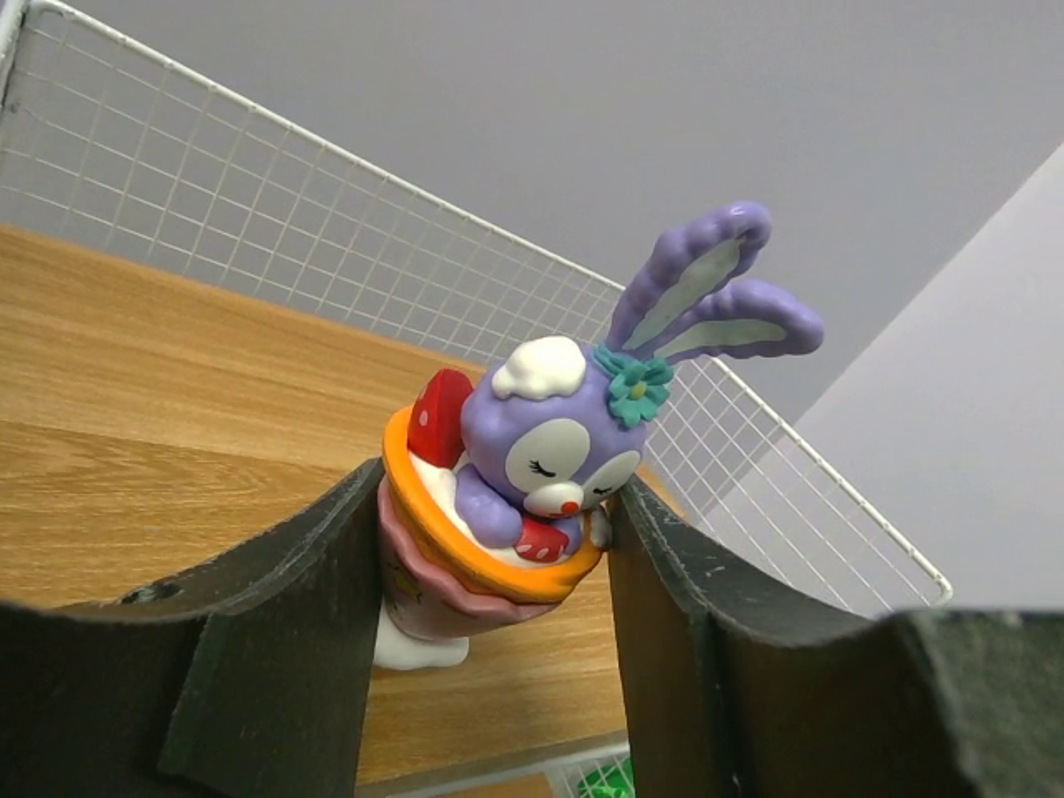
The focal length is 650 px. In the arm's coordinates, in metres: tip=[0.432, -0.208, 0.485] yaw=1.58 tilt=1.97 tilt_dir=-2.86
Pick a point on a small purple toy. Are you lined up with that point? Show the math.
Small purple toy: at (552, 424)
Where the gripper would land if lowered straight down: (397, 627)
Gap right in the image ~ -0.006 m (measured parallel to the ground, though from here the point appears right of the landing spot)
Gap up in the image ~ -0.028 m (measured parallel to the ground, though from here the point appears above the landing spot)
Image right, in the arm's axes = (cos(yaw), sin(yaw)) = (cos(1.58), sin(1.58)) = (-0.009, 1.000)
Image up, in the arm's axes = (-sin(yaw), cos(yaw)) = (-1.000, -0.009)
Move = gap right * image right + gap up * image up = -0.006 * (-0.009, 1.000) + (-0.028) * (-1.000, -0.009) = (0.028, -0.006) m
Target = tip + move = (0.432, -0.208) + (0.028, -0.006) = (0.460, -0.214) m
Length of the move = sqrt(0.028**2 + (-0.006)**2) = 0.029 m
Lined up (within 0.02 m)? 0.029 >= 0.02, so no
